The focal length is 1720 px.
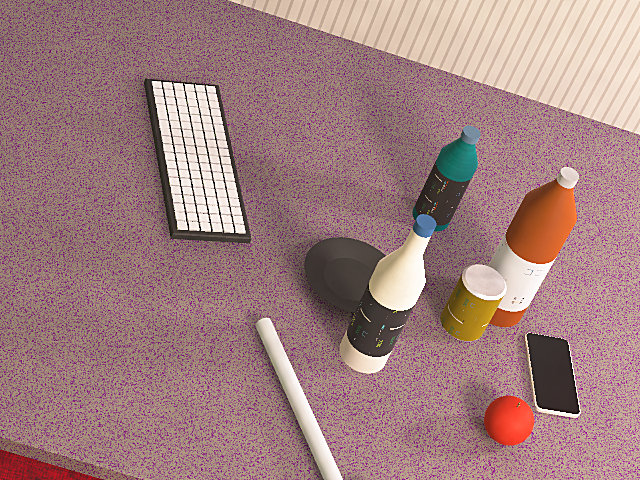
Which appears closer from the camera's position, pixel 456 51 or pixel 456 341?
pixel 456 341

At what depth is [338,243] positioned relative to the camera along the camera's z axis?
278.0 centimetres

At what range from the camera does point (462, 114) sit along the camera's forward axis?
311.9 cm

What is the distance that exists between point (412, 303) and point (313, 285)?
0.23 metres

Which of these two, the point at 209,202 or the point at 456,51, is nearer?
the point at 209,202

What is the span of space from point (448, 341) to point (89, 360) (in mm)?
586

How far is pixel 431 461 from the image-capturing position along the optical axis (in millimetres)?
2541

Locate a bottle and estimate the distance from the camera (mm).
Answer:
[387,302], 2510 mm

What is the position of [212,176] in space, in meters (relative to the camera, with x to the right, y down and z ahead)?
(-0.175, -0.103, 2.799)

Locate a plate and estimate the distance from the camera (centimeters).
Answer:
(341,270), 275.2 centimeters

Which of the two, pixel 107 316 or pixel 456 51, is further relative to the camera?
pixel 456 51

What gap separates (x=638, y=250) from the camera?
118.21 inches

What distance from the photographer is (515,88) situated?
10.488 ft

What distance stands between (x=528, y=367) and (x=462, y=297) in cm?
16.7

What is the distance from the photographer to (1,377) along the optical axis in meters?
2.42

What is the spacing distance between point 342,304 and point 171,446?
40.9 cm

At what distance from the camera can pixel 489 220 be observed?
2943 mm

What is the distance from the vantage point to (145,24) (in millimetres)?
3034

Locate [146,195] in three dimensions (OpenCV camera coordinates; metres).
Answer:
(-0.277, -0.071, 2.746)
